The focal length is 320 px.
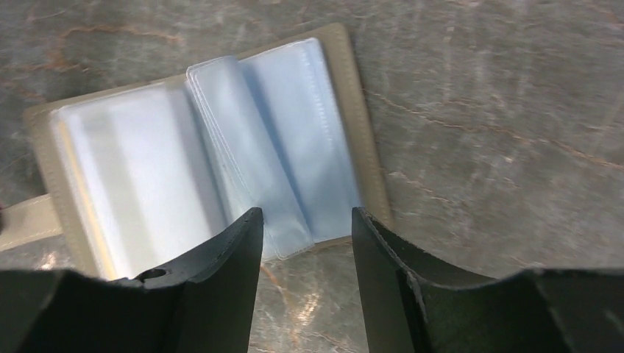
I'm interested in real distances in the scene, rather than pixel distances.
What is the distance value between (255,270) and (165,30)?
12.8cm

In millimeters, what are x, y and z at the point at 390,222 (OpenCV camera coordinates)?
(41, 23, 164)

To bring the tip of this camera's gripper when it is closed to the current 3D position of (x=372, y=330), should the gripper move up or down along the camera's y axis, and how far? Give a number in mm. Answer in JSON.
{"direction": "down", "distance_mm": 33}

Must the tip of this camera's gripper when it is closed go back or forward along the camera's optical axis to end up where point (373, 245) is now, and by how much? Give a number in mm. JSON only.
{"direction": "back", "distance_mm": 50}

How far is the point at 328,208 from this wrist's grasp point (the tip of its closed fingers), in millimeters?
13

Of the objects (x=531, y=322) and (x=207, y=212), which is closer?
(x=531, y=322)

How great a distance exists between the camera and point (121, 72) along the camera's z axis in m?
0.164

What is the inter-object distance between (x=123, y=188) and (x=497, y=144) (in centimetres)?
18.4

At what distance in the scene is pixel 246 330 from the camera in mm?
107

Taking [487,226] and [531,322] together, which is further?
[487,226]

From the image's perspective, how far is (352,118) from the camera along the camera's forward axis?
0.159 meters

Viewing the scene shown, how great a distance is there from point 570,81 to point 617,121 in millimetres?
30

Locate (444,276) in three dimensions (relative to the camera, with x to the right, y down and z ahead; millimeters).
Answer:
(30, 22, 70)

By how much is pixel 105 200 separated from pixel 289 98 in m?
0.102

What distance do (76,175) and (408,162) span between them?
16.2cm

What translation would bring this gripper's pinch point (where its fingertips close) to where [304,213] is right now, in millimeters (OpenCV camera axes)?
(-2, 1, 7)

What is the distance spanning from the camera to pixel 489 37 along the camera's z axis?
0.149m

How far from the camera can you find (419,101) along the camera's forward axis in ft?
0.509

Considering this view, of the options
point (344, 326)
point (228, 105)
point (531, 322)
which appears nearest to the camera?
point (531, 322)

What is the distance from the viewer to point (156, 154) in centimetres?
15.3

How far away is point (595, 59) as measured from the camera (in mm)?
147

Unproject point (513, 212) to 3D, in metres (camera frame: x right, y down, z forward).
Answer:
(0.102, 0.018, 0.159)

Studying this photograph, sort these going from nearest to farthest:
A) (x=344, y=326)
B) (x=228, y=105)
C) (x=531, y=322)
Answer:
(x=531, y=322) → (x=228, y=105) → (x=344, y=326)

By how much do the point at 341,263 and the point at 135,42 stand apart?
0.514 feet

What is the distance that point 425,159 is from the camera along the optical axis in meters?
0.158

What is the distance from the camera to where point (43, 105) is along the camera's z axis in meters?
0.168

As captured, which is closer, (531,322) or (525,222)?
(531,322)
